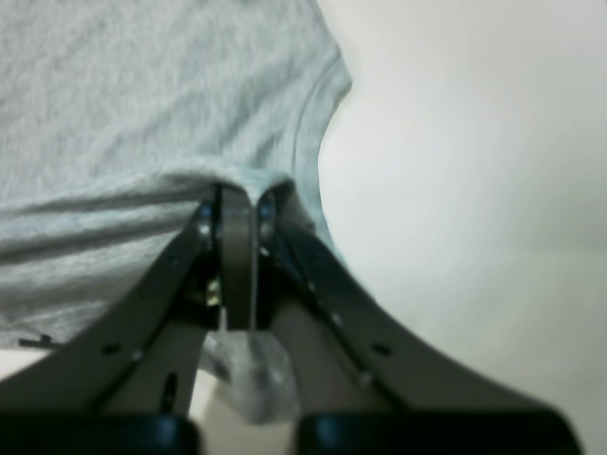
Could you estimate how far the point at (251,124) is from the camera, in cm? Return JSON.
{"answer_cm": 22.6}
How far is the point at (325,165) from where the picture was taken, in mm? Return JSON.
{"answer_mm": 251}
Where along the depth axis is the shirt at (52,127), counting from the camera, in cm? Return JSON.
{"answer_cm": 20.5}
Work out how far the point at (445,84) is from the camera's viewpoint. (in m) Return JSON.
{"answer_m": 0.277}
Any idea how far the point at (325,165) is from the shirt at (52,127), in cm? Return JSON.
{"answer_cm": 18.4}
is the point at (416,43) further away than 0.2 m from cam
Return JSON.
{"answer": true}
